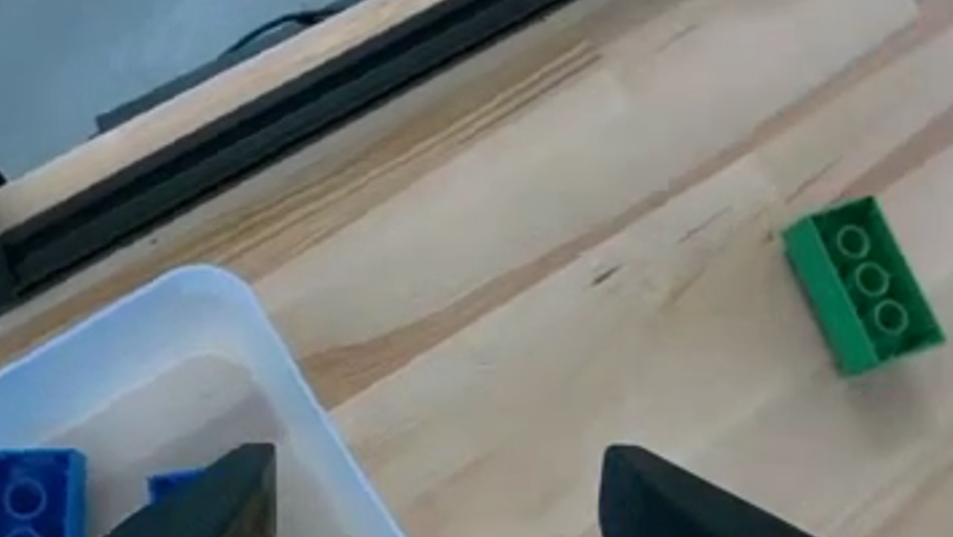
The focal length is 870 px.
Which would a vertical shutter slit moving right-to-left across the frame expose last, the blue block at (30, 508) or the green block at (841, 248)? The blue block.
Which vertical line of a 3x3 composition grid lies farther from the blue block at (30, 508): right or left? Right.
